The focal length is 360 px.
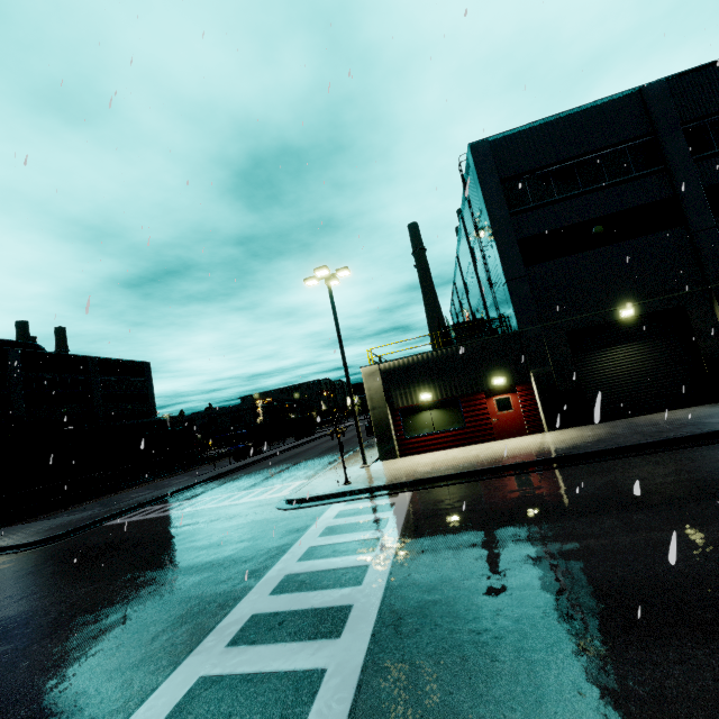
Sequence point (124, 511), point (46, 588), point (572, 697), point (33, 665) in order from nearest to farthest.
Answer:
point (572, 697) → point (33, 665) → point (46, 588) → point (124, 511)

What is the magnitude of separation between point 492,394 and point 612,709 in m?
15.0

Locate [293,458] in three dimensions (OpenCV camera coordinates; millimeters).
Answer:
(-5653, 8552, 30922)

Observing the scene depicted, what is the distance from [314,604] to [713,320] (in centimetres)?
1981

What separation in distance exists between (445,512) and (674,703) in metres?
6.33

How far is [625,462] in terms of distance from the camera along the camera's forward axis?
10570 mm

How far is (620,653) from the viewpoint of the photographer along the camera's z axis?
12.7 ft

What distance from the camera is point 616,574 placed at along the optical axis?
528 cm

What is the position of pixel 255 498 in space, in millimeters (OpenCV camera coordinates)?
(-4878, 6513, 16875)

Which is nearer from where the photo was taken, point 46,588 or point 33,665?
point 33,665

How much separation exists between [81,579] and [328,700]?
10.1 metres

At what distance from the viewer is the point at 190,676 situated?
16.3 ft

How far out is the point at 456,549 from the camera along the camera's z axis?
7164mm

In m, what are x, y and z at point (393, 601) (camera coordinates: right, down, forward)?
(0.55, 3.90, 5.79)

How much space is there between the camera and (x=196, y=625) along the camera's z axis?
20.8ft

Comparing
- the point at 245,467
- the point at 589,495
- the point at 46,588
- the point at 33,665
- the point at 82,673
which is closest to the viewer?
the point at 82,673

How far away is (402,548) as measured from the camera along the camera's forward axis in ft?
25.4

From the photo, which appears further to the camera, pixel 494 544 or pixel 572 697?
pixel 494 544

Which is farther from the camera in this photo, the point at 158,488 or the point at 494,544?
the point at 158,488

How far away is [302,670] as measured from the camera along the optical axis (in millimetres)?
4648

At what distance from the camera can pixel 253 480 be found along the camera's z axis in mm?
23031

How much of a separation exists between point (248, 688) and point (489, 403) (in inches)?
604

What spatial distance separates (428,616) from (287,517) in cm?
807
